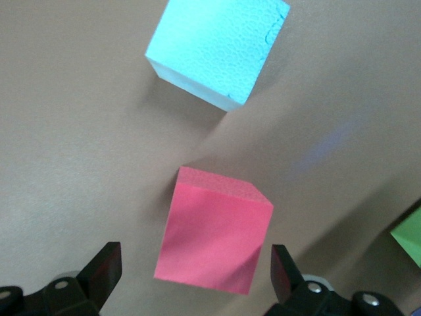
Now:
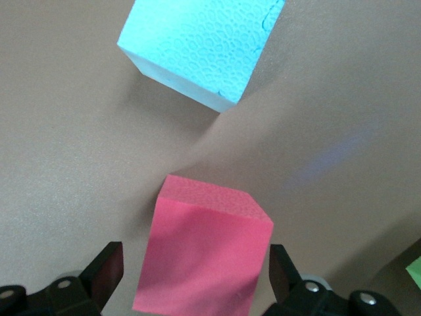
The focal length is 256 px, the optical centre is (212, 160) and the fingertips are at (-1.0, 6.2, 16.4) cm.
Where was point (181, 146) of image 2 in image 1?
[192, 141]
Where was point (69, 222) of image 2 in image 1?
[93, 207]
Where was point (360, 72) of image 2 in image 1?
[352, 76]
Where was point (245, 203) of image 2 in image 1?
[249, 190]
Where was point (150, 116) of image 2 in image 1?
[166, 114]
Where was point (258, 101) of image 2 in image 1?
[260, 101]
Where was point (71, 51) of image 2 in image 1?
[98, 57]
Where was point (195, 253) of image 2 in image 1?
[207, 230]
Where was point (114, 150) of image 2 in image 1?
[133, 144]
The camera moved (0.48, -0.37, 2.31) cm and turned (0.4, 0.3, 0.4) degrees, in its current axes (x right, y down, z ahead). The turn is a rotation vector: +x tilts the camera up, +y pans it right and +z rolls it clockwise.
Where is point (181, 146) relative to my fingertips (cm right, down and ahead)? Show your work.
Match in image 1: (192, 141)
Lens distortion: small
Corrected for the turn = (192, 141) rotated by (-0.4, -0.3, -0.4) degrees = (191, 143)
Disparity in x = 191 - 181 = 10 px
Pixels from centre = 191 - 212 = -21 px
Depth = (focal length * move right - pixels from centre * move ahead) / disparity = (256 * 0.48 - (-21) * 2.31) / 10 = (122.88 - (-48.51)) / 10 = 171.39 / 10 = 17.1 cm
Right of the camera = (x - centre x) * depth / focal length = (181 - 212) * 17.1 / 256 = -2.1 cm
Down from the camera = (y - centre y) * depth / focal length = (146 - 160) * 17.1 / 256 = -0.9 cm
Offset = (right, down, depth) - fingertips = (-2.1, -0.9, 17.1) - (-1.0, 6.2, 16.4) = (-1.1, -7.1, 0.7) cm
Between the fingers? no
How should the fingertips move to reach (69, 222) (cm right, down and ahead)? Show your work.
Match in image 1: (93, 207)
Lens distortion: small
Corrected for the turn = (93, 207) rotated by (-0.4, -0.3, -0.4) degrees = (92, 210)
Disparity in x = 92 - 69 = 23 px
Pixels from centre = 92 - 212 = -120 px
Depth = (focal length * move right - pixels from centre * move ahead) / disparity = (256 * 0.48 - (-120) * 2.31) / 23 = (122.88 - (-277.2)) / 23 = 400.08 / 23 = 17.4 cm
Right of the camera = (x - centre x) * depth / focal length = (69 - 212) * 17.4 / 256 = -9.7 cm
Down from the camera = (y - centre y) * depth / focal length = (222 - 160) * 17.4 / 256 = 4.2 cm
Offset = (right, down, depth) - fingertips = (-9.7, 4.2, 17.4) - (-1.0, 6.2, 16.4) = (-8.7, -2.0, 1.0) cm
Between the fingers? no
